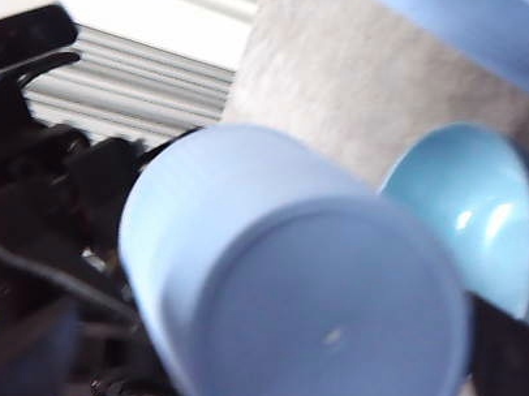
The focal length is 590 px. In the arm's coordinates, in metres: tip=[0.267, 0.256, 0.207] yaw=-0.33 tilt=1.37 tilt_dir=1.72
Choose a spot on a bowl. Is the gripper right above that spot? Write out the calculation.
Bowl: at (507, 220)
Spot straight below the gripper: (271, 313)
Error right in the picture: about -0.070 m (measured parallel to the ground, though from here the point appears right of the landing spot)
Error up in the picture: about 0.115 m
Picture right, in the arm's axes = (cos(yaw), sin(yaw)) = (cos(-0.33), sin(-0.33)) = (0.946, -0.324)
Picture up, in the arm's axes = (-sin(yaw), cos(yaw)) = (0.324, 0.946)
Move = error right * picture right + error up * picture up = -0.070 * (0.946, -0.324) + 0.115 * (0.324, 0.946) = (-0.029, 0.131) m
New position = tip + move = (0.267, 0.256) + (-0.029, 0.131) = (0.238, 0.387) m
Distance to move = sqrt((-0.029)^2 + 0.131^2) = 0.134 m
Lined up (within 0.02 m)? 0.134 >= 0.02, so no
